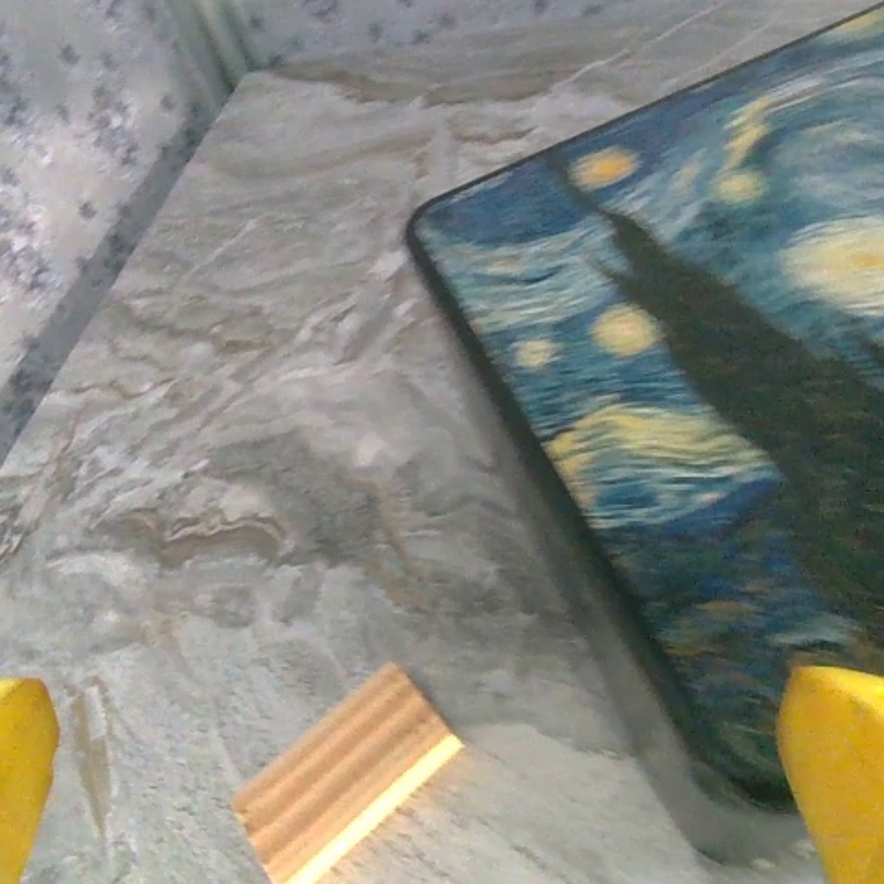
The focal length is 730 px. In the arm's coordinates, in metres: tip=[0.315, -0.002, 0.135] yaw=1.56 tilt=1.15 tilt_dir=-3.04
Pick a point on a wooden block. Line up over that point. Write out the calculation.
Wooden block: pixel (325, 792)
Where the gripper would land: (524, 871)
Error right in the image: about -0.050 m
Error up in the image: about 0.018 m
Image right, in the arm's axes = (cos(yaw), sin(yaw)) = (cos(1.56), sin(1.56)) = (0.011, 1.000)
Image up, in the arm's axes = (-sin(yaw), cos(yaw)) = (-1.000, 0.011)
Move = error right * image right + error up * image up = -0.050 * (0.011, 1.000) + 0.018 * (-1.000, 0.011) = (-0.019, -0.050) m
New position = tip + move = (0.315, -0.002) + (-0.019, -0.050) = (0.296, -0.052) m
Distance to move = sqrt((-0.019)^2 + (-0.050)^2) = 0.053 m
Lined up before the move (within 0.02 m)? 0.053 >= 0.02, so no
